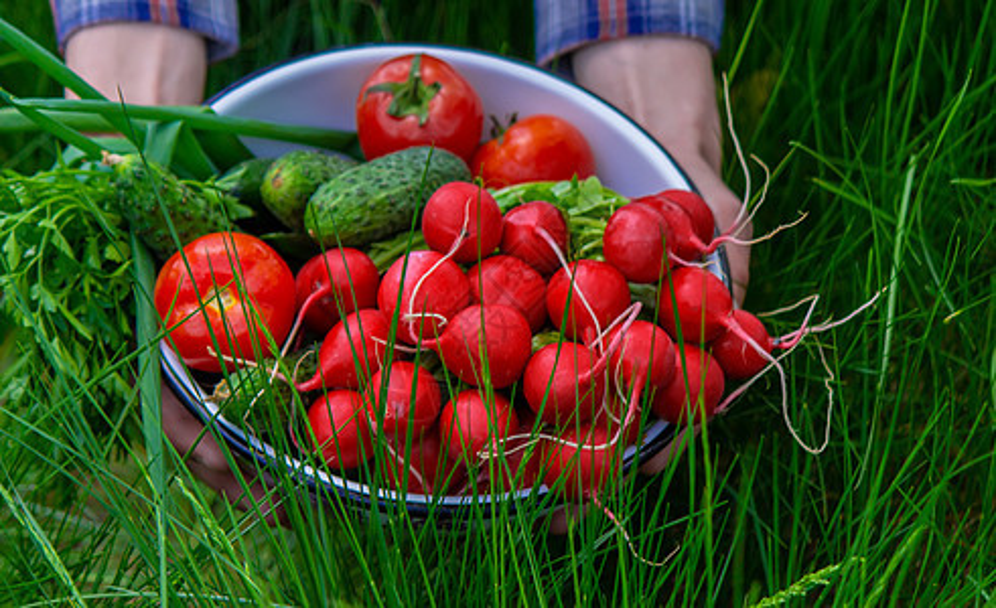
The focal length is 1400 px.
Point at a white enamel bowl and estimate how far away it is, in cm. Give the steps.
Location: (504, 98)
Opposite edges: (224, 438), (540, 69)
Size in the image = sqrt((540 - 224)^2 + (438 - 69)^2) = 486 px
True size: about 27.6 cm
Distance from the camera = focal length * true size / size in the image = 1400 * 27.6 / 486 = 79.5 cm
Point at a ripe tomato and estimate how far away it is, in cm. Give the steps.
Location: (226, 298)
Opposite edges: (165, 325), (291, 272)
Size in the image = sqrt((291 - 165)^2 + (325 - 272)^2) = 137 px
True size: about 6.7 cm
Distance from the camera = focal length * true size / size in the image = 1400 * 6.7 / 137 = 68.5 cm
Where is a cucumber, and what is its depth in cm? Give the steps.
Location: (380, 195)
Opposite edges: (307, 230), (461, 159)
Size in the image = sqrt((461 - 307)^2 + (230 - 159)^2) = 170 px
True size: about 8.7 cm
Distance from the camera = focal length * true size / size in the image = 1400 * 8.7 / 170 = 71.6 cm
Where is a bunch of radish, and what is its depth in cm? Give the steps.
Location: (522, 345)
Opposite edges: (295, 382), (798, 337)
Size in the image = sqrt((798 - 295)^2 + (382 - 337)^2) = 505 px
True size: about 23.8 cm
Distance from the camera = focal length * true size / size in the image = 1400 * 23.8 / 505 = 66.0 cm
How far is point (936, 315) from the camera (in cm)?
76.5
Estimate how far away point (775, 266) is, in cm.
85.1
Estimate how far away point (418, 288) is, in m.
0.65
